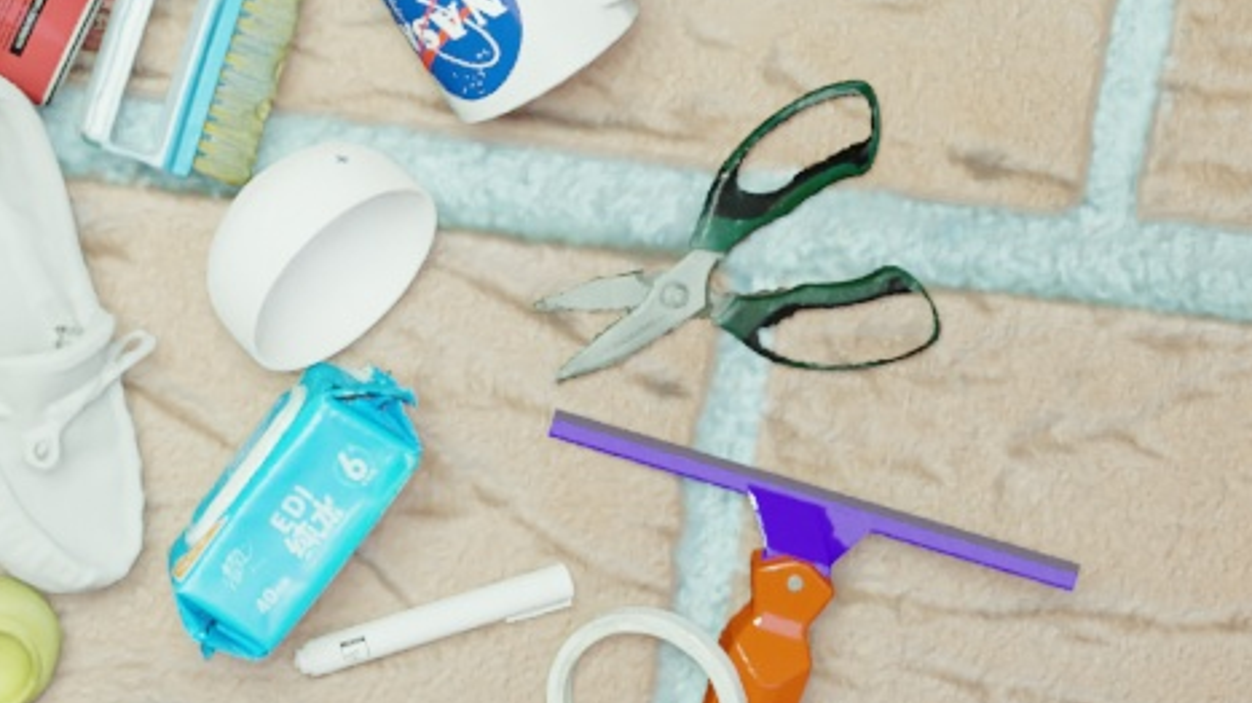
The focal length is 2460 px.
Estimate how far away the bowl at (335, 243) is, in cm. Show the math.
Edges: (401, 166), (231, 337)
Real size ≈ 10.4 cm
Size in pixels = √((401 − 231)² + (337 − 166)²) = 241 px
Depth = focal length × real size / size in pixels = 2460 × 10.4 / 241 = 106.2 cm
